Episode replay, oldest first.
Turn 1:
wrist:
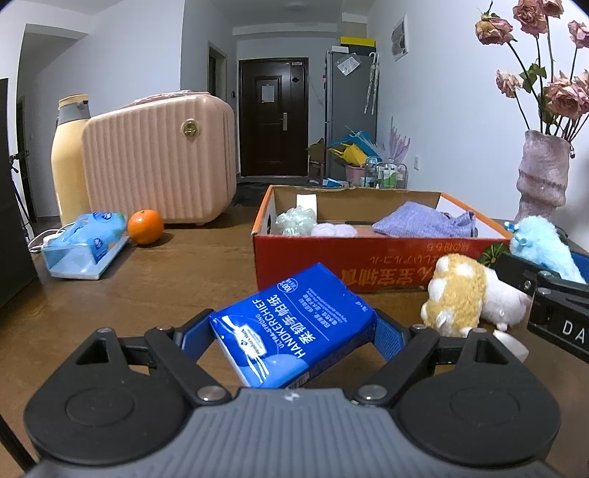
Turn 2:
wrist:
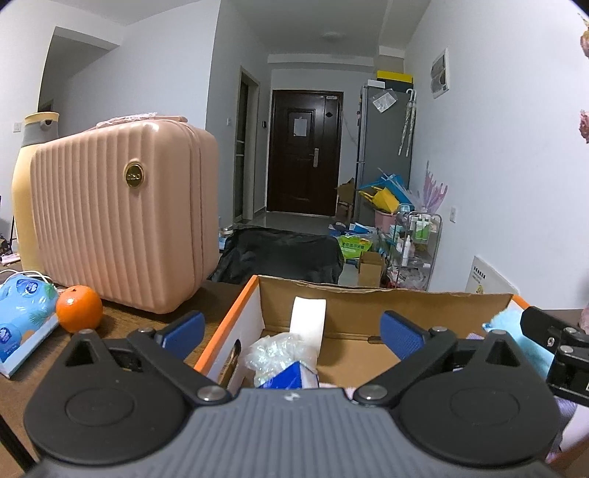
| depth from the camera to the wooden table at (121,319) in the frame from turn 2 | 29.9 centimetres. |
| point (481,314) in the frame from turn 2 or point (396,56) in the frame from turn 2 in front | Point (481,314) in the frame from turn 2. |
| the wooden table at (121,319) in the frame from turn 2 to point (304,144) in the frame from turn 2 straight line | 448.8 centimetres. |
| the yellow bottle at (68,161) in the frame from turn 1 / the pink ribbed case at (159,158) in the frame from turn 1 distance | 26.1 centimetres. |
